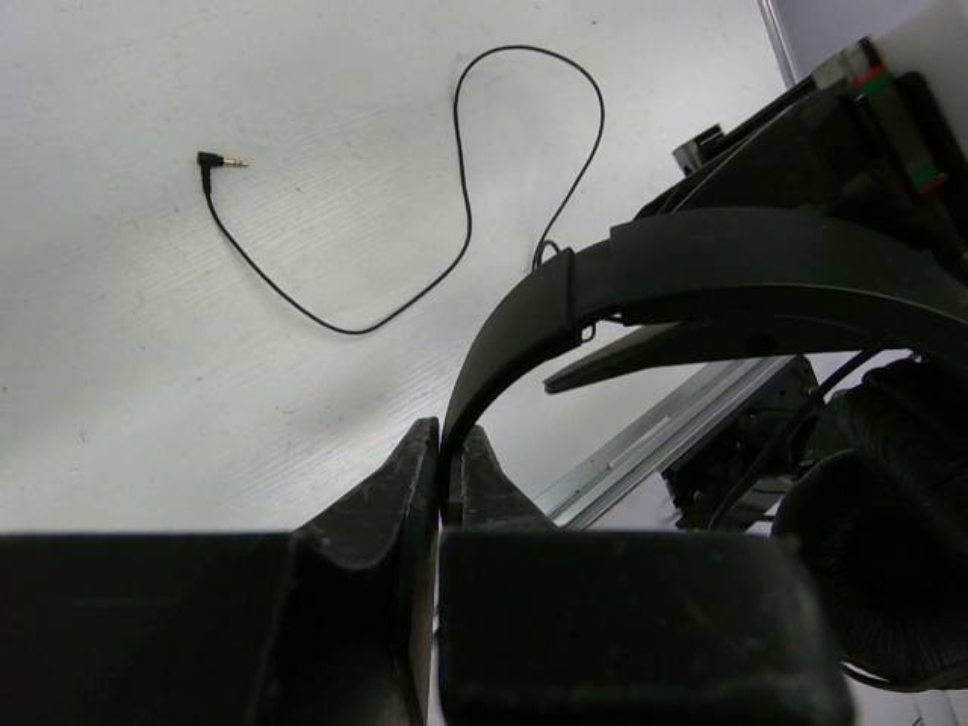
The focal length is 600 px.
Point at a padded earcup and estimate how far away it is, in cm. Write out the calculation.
Position in the image: (874, 518)
Endpoints: (870, 374), (870, 672)
Apparent size = 672 - 374 = 298 px
Actual size ~ 8.6 cm
Distance from the camera = focal length * actual size / apparent size = 600 * 8.6 / 298 = 17.3 cm
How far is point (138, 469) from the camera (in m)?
0.341
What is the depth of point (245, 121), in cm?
36.0
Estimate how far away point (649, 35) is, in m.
0.490
